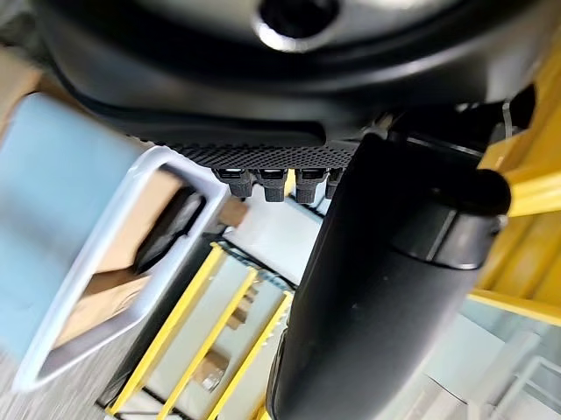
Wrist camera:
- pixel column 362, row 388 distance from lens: 70 mm.
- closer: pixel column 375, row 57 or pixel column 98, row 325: Pixel column 375, row 57.
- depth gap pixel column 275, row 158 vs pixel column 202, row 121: 31 mm.
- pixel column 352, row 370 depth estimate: 67 mm.
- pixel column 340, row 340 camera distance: 63 mm.
